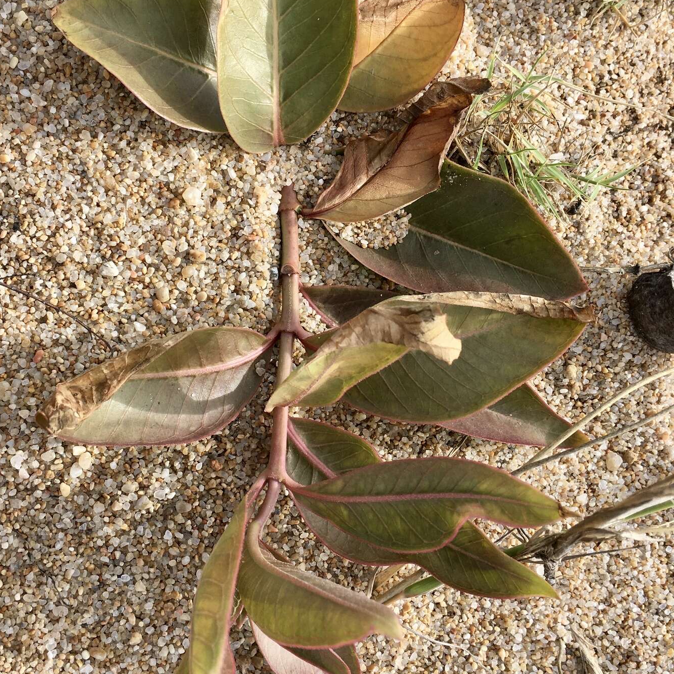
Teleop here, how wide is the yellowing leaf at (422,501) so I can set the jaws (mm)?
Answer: 29 mm
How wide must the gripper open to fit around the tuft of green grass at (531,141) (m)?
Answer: 0.045 m
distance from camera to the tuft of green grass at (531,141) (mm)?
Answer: 420 mm
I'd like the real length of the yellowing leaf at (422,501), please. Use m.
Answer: 0.075 m
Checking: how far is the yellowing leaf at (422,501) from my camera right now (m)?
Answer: 0.342 m
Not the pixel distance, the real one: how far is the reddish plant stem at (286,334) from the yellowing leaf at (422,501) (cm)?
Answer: 7.5 cm
